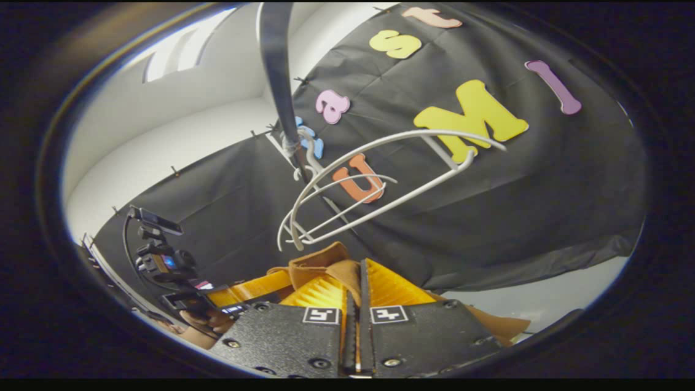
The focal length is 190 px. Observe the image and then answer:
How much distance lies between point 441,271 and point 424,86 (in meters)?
1.244

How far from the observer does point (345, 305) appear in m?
0.081

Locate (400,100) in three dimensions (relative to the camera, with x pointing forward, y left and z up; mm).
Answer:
(656, -215, 457)

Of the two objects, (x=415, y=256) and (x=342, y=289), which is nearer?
(x=342, y=289)

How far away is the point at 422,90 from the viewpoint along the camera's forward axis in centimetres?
55.2

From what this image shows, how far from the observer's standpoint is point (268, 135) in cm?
97.6

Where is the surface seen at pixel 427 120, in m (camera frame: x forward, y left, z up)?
(0.629, -0.312, 0.346)

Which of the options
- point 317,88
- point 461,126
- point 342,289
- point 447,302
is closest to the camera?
point 447,302

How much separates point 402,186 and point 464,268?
0.790 m

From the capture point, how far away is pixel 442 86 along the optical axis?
0.486m

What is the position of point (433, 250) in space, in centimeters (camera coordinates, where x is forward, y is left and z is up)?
(101.5, -53.2, -38.1)

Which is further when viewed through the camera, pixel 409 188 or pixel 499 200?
pixel 409 188

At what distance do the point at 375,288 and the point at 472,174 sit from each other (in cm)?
80.0

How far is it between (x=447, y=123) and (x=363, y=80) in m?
0.430

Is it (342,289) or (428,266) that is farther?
(428,266)

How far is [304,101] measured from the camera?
33.42 inches

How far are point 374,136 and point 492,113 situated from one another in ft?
1.846

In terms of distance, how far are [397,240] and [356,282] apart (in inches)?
38.85

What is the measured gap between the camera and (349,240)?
1.046 metres

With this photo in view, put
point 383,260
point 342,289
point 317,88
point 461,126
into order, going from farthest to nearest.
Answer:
point 383,260 → point 317,88 → point 461,126 → point 342,289

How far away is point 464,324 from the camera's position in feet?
0.147

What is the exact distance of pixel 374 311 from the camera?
2.62 inches

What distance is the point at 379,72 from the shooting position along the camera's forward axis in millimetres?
606
